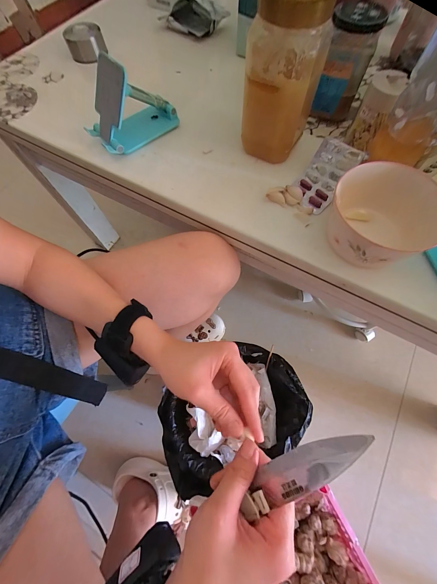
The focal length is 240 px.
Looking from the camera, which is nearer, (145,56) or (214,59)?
(214,59)

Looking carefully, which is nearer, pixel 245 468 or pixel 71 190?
pixel 245 468

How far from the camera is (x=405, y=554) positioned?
0.539m

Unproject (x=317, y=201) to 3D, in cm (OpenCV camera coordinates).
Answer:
(12.9, -11.8, 30.6)

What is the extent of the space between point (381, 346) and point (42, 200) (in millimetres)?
1747

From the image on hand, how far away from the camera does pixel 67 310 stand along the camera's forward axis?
280mm

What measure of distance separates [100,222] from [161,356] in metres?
0.665

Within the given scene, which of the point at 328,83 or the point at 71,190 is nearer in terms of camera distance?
the point at 328,83

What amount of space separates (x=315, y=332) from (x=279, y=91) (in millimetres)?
611

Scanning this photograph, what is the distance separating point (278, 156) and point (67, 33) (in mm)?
446

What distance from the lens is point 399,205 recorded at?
0.841 feet

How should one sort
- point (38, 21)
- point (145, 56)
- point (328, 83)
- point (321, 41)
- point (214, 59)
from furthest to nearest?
point (38, 21)
point (145, 56)
point (214, 59)
point (328, 83)
point (321, 41)

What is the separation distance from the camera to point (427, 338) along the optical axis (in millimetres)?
336

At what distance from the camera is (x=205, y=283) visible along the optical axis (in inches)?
12.13

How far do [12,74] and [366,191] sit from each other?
642 mm

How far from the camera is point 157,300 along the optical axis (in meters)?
0.309

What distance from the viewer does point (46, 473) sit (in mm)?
309

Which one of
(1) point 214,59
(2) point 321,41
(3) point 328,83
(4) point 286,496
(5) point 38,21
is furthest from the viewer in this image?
(5) point 38,21

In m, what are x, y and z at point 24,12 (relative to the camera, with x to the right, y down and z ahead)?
(-0.995, -1.428, 1.214)

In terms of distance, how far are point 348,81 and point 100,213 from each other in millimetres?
691

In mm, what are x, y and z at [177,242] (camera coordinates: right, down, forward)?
(-53, -63, 305)

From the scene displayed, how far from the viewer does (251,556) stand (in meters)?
0.159

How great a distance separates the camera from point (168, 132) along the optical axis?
1.226 ft
